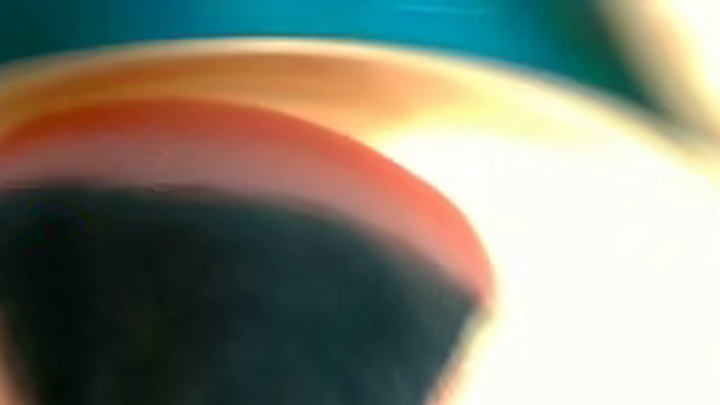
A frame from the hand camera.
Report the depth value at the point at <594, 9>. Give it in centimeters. 12.1 centimeters
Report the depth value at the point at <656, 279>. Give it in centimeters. 13.3 centimeters
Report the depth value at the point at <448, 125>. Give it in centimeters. 11.8 centimeters
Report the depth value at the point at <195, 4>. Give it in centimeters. 10.7 centimeters
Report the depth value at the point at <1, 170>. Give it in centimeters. 10.2 centimeters
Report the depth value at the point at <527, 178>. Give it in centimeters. 12.4 centimeters
